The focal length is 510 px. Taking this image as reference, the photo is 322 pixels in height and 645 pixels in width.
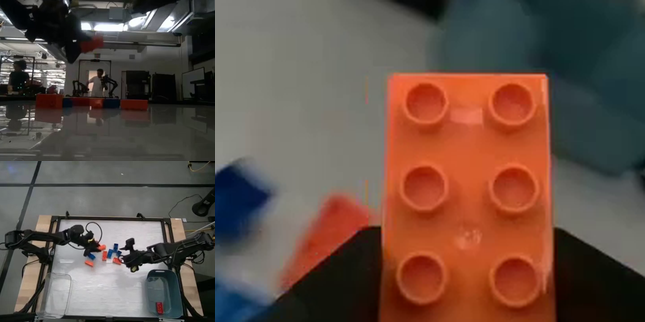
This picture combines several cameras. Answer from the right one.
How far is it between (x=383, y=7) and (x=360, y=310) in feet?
1.759

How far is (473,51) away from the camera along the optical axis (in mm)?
458

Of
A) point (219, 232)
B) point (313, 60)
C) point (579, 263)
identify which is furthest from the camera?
point (313, 60)

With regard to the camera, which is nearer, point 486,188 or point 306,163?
point 486,188

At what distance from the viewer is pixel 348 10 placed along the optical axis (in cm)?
52.9

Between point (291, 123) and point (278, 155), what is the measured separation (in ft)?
0.121

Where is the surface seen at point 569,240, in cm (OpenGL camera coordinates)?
(2.6, -1.5, -9.8)

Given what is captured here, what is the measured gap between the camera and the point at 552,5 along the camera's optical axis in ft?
1.981

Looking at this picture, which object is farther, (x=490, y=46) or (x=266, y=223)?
(x=490, y=46)

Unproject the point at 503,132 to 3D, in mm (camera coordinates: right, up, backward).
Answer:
(14, 5, -97)

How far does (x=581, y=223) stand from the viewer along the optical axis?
47.9cm

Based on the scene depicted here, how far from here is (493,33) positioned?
1.434 ft

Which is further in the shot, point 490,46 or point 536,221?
point 490,46

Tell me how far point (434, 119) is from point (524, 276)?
0.032 m

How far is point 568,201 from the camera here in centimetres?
49.3

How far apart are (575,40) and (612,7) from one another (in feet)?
0.177

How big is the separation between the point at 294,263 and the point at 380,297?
187mm

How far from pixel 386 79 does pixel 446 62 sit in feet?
0.196

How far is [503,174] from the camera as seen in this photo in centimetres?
9.5

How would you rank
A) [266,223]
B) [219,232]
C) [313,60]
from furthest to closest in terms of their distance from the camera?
[313,60] → [266,223] → [219,232]

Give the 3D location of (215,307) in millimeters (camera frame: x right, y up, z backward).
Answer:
(-97, -66, -225)

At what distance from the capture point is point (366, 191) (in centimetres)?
36.1

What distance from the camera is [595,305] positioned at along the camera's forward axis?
7.6 cm
